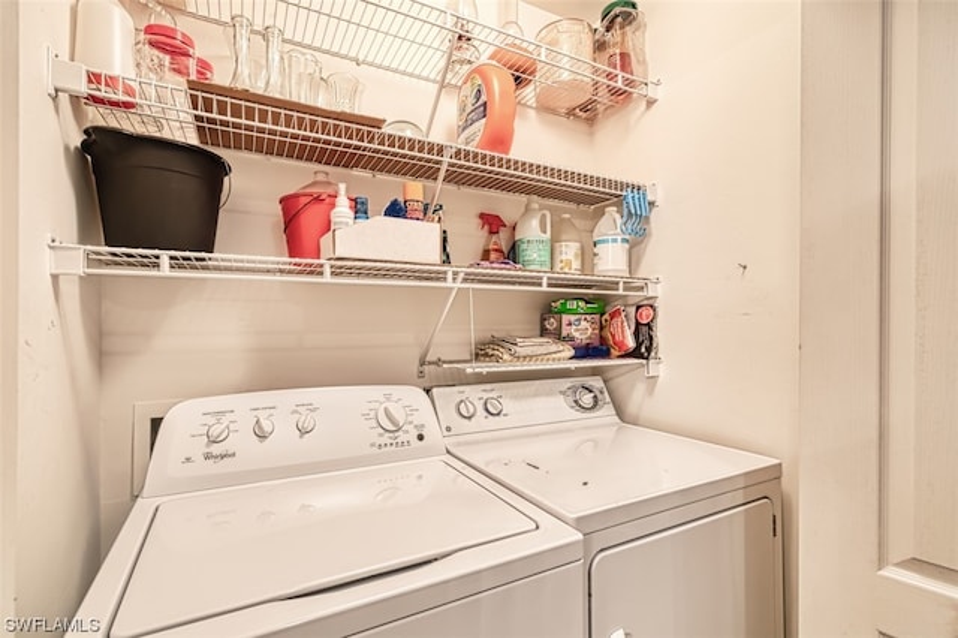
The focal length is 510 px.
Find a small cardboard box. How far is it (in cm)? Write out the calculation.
Pixel: (385, 241)
Endpoints: (319, 241), (440, 240)
Size in the image = sqrt((440 - 319)^2 + (241 - 240)^2) = 121 px
Real size: about 27.6 cm
Distance = focal length * real size / size in the image = 510 * 27.6 / 121 = 116.3 cm
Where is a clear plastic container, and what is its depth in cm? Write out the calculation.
Pixel: (565, 65)
Endpoints: (559, 111), (571, 18)
Size in the image = sqrt((571 - 559)^2 + (111 - 18)^2) = 94 px
Real size: about 29.6 cm
Distance = focal length * real size / size in the image = 510 * 29.6 / 94 = 160.6 cm
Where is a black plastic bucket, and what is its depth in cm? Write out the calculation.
Pixel: (154, 190)
Endpoints: (80, 144), (214, 225)
Size in the image = sqrt((214 - 80)^2 + (225 - 144)^2) = 157 px
Real size: about 30.4 cm
Distance = focal length * real size / size in the image = 510 * 30.4 / 157 = 98.8 cm
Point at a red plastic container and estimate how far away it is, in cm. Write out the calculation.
Pixel: (309, 216)
Endpoints: (294, 256), (324, 171)
Size in the image = sqrt((324 - 294)^2 + (256 - 171)^2) = 90 px
Real size: about 21.7 cm
Distance = focal length * real size / size in the image = 510 * 21.7 / 90 = 123.0 cm
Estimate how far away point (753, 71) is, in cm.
131.5
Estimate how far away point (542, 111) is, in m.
1.76
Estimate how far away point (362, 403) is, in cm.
126.4
